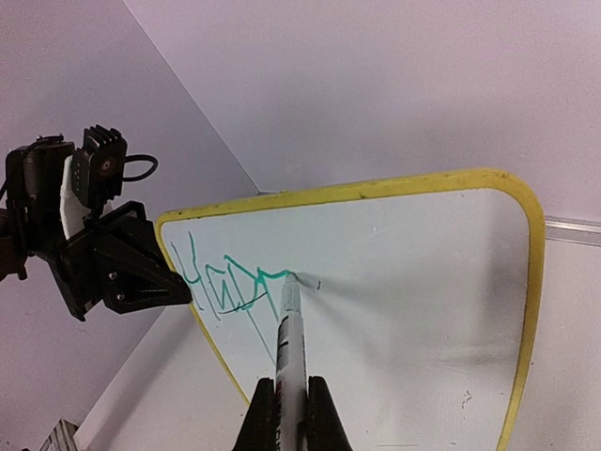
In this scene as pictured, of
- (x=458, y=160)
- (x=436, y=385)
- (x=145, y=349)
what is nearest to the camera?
(x=436, y=385)

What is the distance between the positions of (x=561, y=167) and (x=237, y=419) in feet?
1.83

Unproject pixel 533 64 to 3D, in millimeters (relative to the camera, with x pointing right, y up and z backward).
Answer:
(267, 180, -259)

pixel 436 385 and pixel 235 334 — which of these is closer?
pixel 436 385

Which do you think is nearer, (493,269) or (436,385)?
(493,269)

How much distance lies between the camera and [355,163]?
0.56 metres

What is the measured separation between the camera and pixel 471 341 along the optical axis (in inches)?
4.62

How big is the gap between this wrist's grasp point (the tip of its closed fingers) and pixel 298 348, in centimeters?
1.7

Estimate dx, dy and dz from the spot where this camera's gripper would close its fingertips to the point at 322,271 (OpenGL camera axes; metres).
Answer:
(0.011, 0.031, -0.050)

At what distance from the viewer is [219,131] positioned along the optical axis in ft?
2.41

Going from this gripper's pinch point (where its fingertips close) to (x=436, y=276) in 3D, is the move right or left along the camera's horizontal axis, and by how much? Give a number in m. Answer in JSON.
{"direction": "right", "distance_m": 0.052}

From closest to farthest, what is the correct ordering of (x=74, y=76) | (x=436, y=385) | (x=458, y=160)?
(x=436, y=385) → (x=458, y=160) → (x=74, y=76)

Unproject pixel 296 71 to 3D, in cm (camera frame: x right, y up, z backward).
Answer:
(0.4, 24.5, -47.5)

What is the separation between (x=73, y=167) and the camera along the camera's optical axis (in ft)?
0.61

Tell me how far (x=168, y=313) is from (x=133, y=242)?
1.570 feet

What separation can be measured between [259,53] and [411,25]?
0.26 metres

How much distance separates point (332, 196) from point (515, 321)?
0.09 metres

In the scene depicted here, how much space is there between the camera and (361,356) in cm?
15.9

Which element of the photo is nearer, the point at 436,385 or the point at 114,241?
the point at 436,385

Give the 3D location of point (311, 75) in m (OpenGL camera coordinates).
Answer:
(0.027, 0.234, -0.466)

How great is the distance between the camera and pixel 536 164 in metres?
0.34

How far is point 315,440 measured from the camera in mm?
65

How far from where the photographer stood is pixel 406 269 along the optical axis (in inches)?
4.71

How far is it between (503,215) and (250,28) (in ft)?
1.63

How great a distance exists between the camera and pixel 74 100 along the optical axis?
50.0 cm

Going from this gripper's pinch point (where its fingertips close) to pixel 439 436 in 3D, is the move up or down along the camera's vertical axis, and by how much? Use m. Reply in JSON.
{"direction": "down", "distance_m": 0.077}

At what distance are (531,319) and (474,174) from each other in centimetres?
6.3
